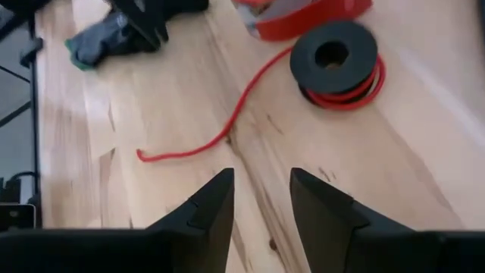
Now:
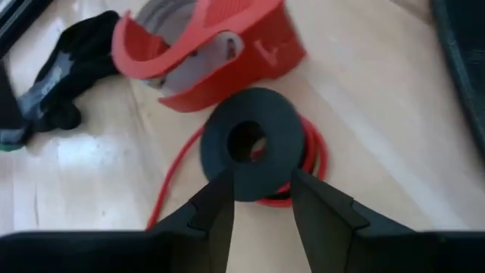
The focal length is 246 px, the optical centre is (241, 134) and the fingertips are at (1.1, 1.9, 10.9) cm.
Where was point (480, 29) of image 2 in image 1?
out of view
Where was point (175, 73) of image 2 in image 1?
[278, 1]
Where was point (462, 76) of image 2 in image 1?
out of view
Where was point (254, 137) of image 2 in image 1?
[337, 52]
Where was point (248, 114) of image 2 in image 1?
[335, 35]
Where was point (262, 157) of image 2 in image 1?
[339, 67]
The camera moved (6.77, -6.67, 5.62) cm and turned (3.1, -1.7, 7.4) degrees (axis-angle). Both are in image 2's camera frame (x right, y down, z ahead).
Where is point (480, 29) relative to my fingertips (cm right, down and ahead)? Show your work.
In image 1: out of view, so can't triangulate
Depth by eye ≈ 12.6 cm
Right of the camera ≈ 12.4 cm
Down from the camera ≈ -5.4 cm
From the fingertips = (right, down, depth) - fingertips = (12.4, -5.4, 12.6) - (1.1, 1.9, 10.9) = (11.3, -7.3, 1.7) cm
Between the fingers? no
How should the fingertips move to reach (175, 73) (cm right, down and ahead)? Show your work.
In image 1: (278, 1)
Lens distortion: small
Without the rotation = (278, 1) rotated by (-3.1, 1.7, -7.4) degrees = (268, 13)
Disparity in x = 268 - 175 = 93 px
Pixels from centre = 268 - 241 = 27 px
Depth = (focal length × move right - pixels from centre × move ahead) / disparity = (246 × 6.77 - 27 × 5.62) / 93 = (1665.42 - 151.74) / 93 = 1513.68 / 93 = 16.3 cm
Right of the camera = (x - centre x) × depth / focal length = (175 - 241) × 16.3 / 246 = -4.4 cm
Down from the camera = (y - centre y) × depth / focal length = (73 - 134) × 16.3 / 246 = -4.0 cm
From the fingertips = (right, down, depth) - fingertips = (-4.4, -4.0, 16.3) - (1.1, 1.9, 10.9) = (-5.5, -5.9, 5.4) cm
Between the fingers? no
